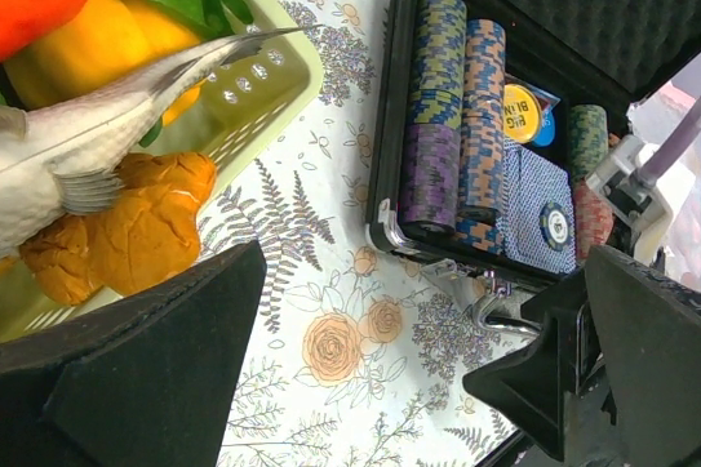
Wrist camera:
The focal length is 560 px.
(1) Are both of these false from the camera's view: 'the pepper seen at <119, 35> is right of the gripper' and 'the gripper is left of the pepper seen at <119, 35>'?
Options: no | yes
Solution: yes
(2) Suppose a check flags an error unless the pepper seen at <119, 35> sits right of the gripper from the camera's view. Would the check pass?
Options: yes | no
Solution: no
